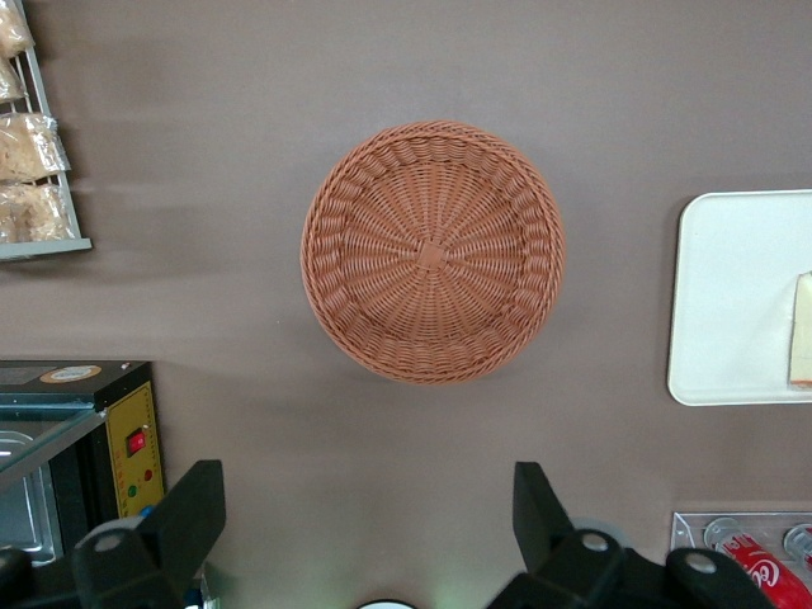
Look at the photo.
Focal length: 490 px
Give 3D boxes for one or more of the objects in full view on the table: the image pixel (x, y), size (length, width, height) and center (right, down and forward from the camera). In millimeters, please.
- round wicker basket: [432, 251]; [284, 279, 58]; [29, -55, 572] mm

